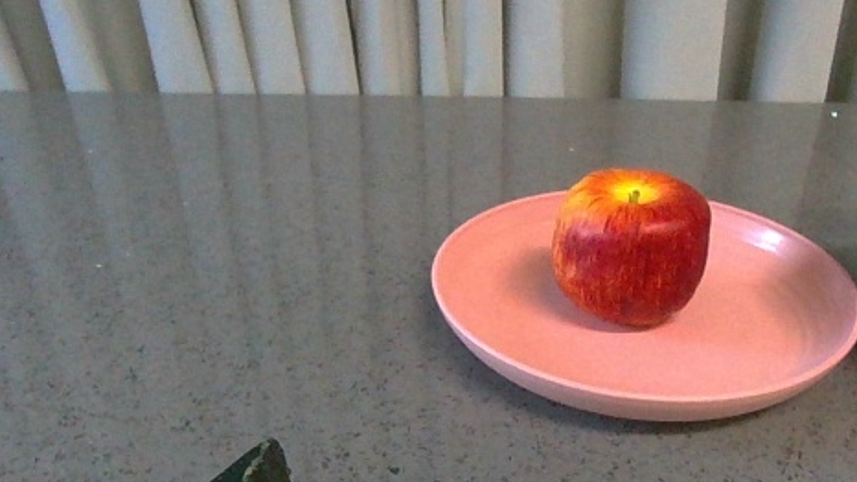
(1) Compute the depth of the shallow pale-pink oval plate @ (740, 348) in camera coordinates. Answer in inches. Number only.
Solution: 13.1
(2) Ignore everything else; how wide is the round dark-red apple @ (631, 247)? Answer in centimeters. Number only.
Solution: 6.8
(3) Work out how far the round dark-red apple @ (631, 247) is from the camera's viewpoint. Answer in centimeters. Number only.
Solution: 30.6
